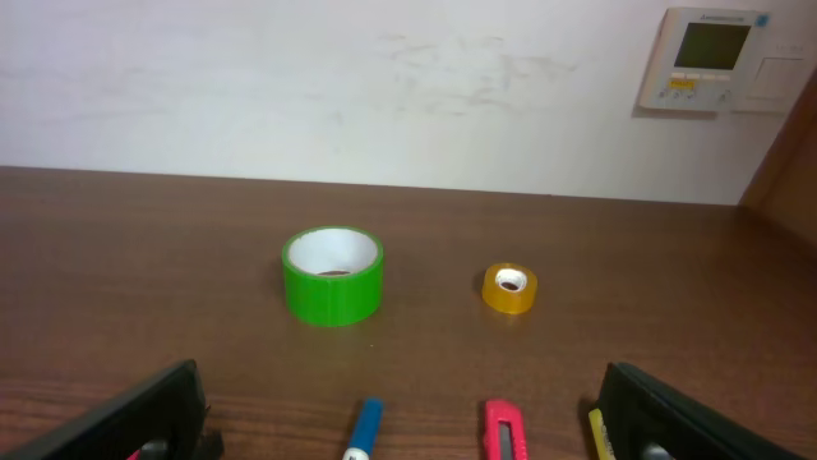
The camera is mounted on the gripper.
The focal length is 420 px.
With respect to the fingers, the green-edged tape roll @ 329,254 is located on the left.
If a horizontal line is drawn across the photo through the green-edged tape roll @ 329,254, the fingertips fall below it.
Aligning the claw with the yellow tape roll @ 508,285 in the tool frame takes 10.2 cm right and 15.3 cm down.
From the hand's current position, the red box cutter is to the right.
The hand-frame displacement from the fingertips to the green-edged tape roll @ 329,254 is 7.7 cm left, 12.5 cm down and 29.5 cm forward.
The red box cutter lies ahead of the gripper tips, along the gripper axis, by 11.2 cm.
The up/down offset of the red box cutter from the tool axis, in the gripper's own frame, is 16.1 cm down.
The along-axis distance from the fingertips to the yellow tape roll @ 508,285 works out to 28.4 cm.
